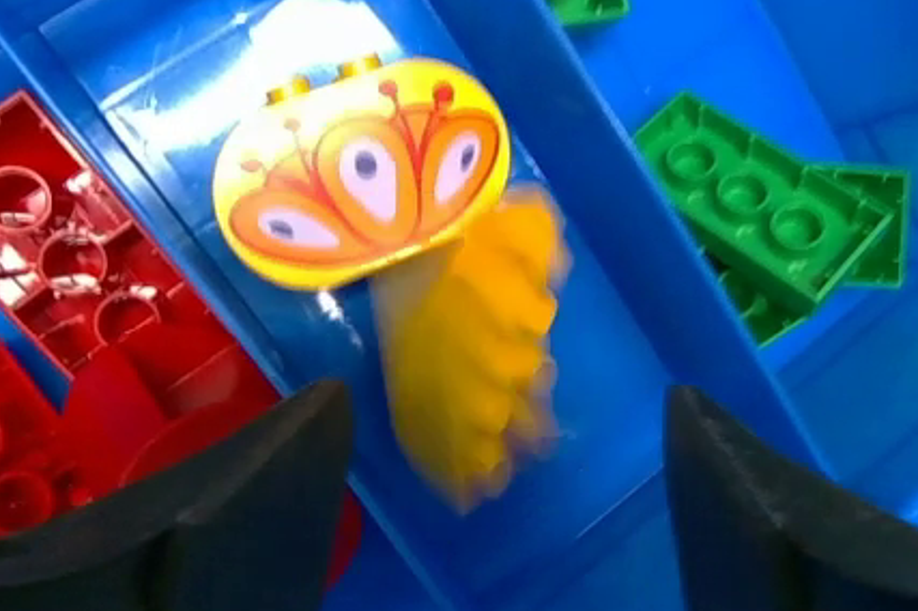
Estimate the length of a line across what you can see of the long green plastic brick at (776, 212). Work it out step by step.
Real span ~ 6.3 cm
Opposite edges: (656, 114), (848, 270)
Span in the image = sqrt((848 - 656)**2 + (270 - 114)**2) = 247 px
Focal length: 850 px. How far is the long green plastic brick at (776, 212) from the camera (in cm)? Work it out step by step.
Distance = focal length * real span / span in the image = 850 * 6.3 / 247 = 21.7 cm
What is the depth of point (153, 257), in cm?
17.4
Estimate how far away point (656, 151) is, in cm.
22.3
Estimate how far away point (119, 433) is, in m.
0.153
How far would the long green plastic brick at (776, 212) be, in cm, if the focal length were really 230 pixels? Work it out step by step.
Distance = focal length * real span / span in the image = 230 * 6.3 / 247 = 5.9 cm
